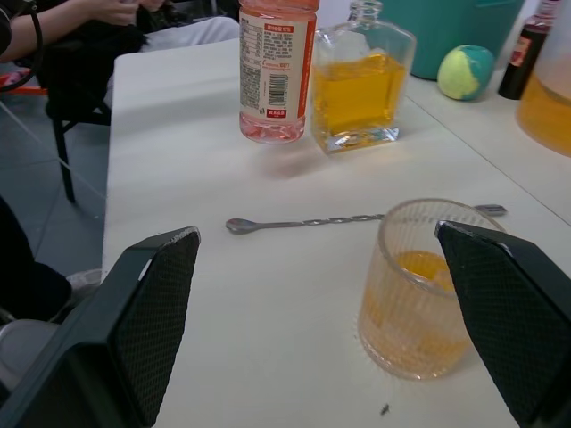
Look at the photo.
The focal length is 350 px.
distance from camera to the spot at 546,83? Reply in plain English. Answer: The estimated depth of the spot at 546,83 from the camera is 36.9 centimeters.
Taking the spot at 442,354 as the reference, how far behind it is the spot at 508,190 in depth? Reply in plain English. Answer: The depth offset of the spot at 508,190 relative to the spot at 442,354 is 14.6 centimeters.
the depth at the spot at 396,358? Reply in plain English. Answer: The spot at 396,358 is at a depth of 20.6 centimeters.
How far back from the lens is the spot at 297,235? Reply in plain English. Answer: The depth at the spot at 297,235 is 30.5 centimeters.
